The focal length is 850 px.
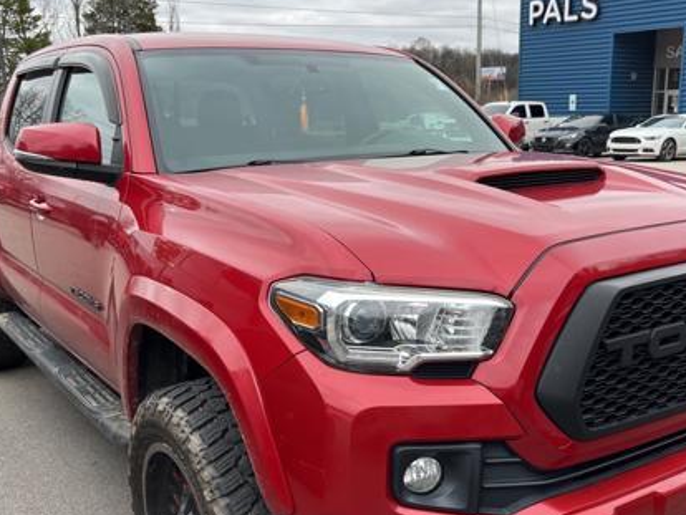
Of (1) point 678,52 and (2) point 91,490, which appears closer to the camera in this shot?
(2) point 91,490

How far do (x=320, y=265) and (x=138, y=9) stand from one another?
57994mm

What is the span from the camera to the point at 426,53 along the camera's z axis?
2508 inches

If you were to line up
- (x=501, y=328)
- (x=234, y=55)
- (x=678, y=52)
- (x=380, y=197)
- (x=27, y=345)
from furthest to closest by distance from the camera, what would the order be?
(x=678, y=52), (x=27, y=345), (x=234, y=55), (x=380, y=197), (x=501, y=328)

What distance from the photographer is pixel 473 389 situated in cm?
190

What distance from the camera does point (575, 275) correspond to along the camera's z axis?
196cm

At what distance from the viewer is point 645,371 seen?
6.79 feet

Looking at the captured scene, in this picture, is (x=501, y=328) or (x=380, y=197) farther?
(x=380, y=197)

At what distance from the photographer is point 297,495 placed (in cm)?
199

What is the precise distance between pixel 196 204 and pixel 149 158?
48 cm

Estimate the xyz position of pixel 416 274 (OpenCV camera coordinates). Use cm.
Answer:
(17, 4, 198)

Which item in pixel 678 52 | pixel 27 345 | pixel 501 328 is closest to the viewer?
pixel 501 328

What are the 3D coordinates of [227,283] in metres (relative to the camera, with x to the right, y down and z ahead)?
(-0.30, 0.07, 2.22)

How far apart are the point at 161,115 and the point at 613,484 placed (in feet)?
6.49

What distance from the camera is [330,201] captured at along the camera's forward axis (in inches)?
93.4

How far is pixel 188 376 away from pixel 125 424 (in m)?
0.46

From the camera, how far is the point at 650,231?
2182 millimetres

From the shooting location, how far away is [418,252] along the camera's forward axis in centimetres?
203

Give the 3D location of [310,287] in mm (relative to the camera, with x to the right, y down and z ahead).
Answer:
(-76, 72, 2018)

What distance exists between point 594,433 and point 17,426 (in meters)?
3.47

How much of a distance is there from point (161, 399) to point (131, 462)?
1.15ft

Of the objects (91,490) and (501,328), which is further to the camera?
(91,490)

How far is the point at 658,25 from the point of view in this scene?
30841 mm
